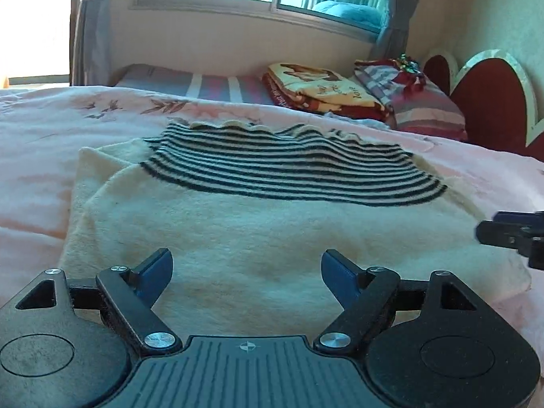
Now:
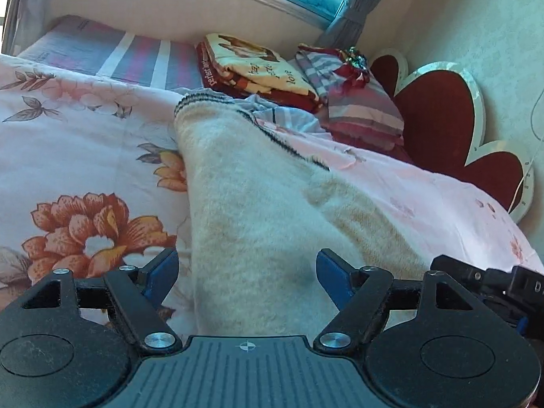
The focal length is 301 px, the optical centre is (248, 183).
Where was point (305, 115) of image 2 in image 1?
[377, 124]
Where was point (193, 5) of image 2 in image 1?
[251, 40]
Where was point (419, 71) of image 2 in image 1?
[467, 64]
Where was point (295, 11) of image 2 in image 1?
[343, 30]
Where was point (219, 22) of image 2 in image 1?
[279, 52]
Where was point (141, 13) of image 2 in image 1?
[203, 54]
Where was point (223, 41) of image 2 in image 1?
[286, 69]
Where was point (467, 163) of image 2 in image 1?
[527, 143]
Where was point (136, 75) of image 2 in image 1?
hidden
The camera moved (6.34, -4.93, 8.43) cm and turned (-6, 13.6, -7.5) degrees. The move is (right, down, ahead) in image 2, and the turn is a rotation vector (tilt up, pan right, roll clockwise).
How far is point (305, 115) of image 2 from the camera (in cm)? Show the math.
Match in image 1: (377, 124)
Lens distortion: too large to triangulate
Depth ≈ 99.8 cm
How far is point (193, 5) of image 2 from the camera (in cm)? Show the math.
Match in image 1: (251, 40)
Lens distortion: too large to triangulate
Depth ≈ 143.4 cm
